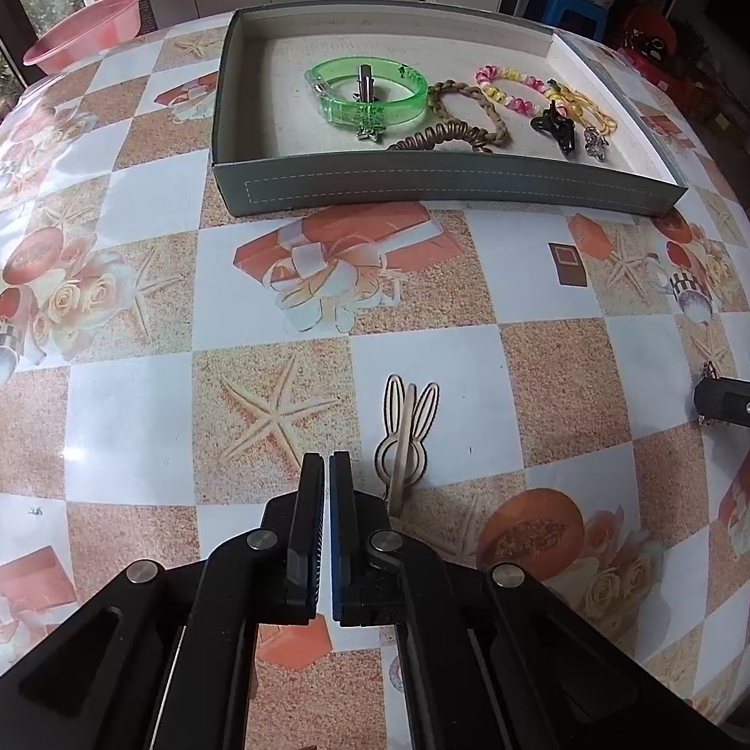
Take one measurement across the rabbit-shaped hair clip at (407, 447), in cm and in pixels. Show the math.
True span ≈ 1.8 cm
Edge pixels: (380, 443), (425, 450)
Span in the image = √((425 − 380)² + (450 − 443)²) = 46 px
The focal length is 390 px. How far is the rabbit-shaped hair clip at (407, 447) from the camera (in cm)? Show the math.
Distance from the camera = focal length × true span ÷ span in the image = 390 × 1.8 ÷ 46 = 15.3 cm
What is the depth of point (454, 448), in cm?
14.3
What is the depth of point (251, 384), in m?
0.151
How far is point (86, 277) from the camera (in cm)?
16.8
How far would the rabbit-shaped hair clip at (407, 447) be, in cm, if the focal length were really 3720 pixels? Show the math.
Distance from the camera = focal length × true span ÷ span in the image = 3720 × 1.8 ÷ 46 = 145.6 cm
